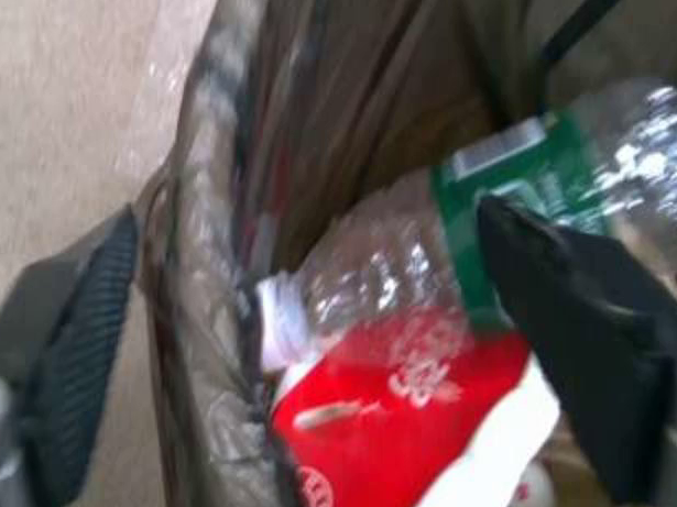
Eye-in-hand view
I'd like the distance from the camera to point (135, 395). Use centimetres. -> 35.3
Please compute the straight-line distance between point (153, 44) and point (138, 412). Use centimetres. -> 22.4
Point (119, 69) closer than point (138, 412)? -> no
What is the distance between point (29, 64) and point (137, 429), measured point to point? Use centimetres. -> 23.1
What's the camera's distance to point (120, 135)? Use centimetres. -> 39.0
